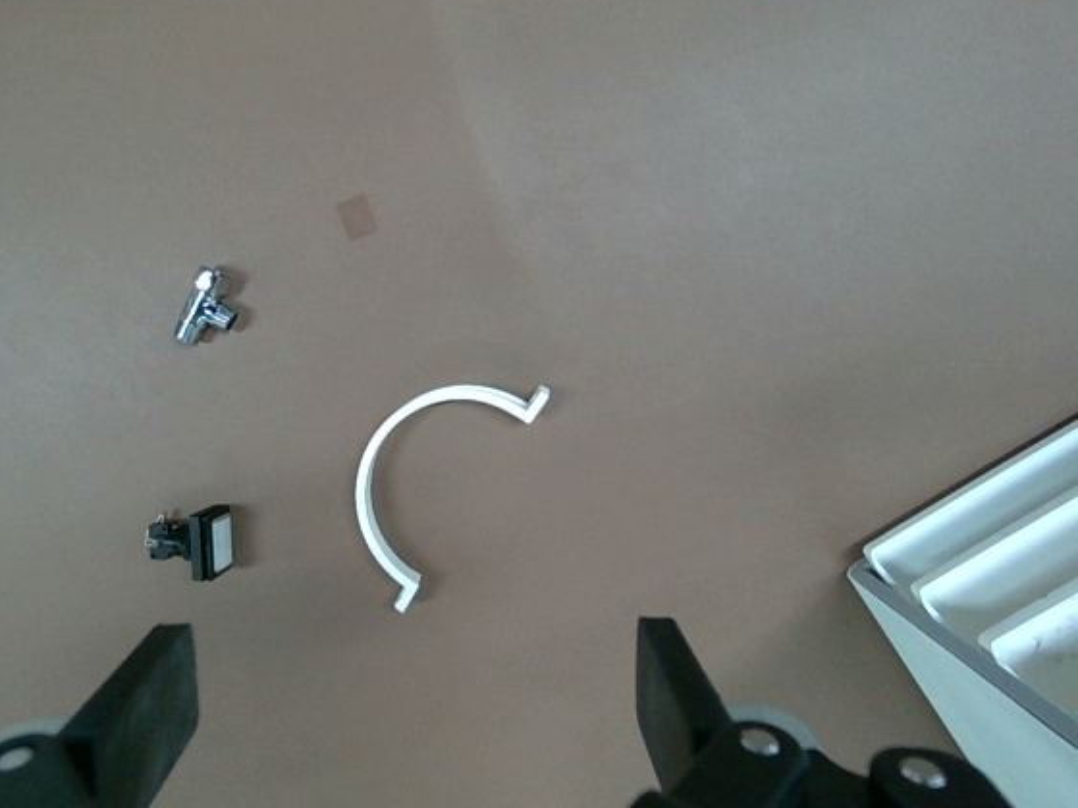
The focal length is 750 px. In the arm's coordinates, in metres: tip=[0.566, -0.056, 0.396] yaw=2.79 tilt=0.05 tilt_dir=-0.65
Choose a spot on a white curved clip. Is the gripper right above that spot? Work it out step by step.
White curved clip: at (506, 402)
Going straight down, the gripper lands at: (477, 399)
Error right in the picture ≈ 0.021 m
Error up in the picture ≈ -0.002 m
Picture right, in the arm's axes = (cos(yaw), sin(yaw)) = (cos(2.79), sin(2.79)) = (-0.939, 0.344)
Picture up, in the arm's axes = (-sin(yaw), cos(yaw)) = (-0.344, -0.939)
Move = error right × picture right + error up × picture up = 0.021 × (-0.939, 0.344) + (-0.002) × (-0.344, -0.939) = (-0.019, 0.009) m
Goal = tip + move = (0.566, -0.056) + (-0.019, 0.009) = (0.547, -0.047) m
Distance to move = √((-0.019)² + 0.009²) = 0.021 m
Lined up (within 0.02 m)? 0.021 ≥ 0.02, so no
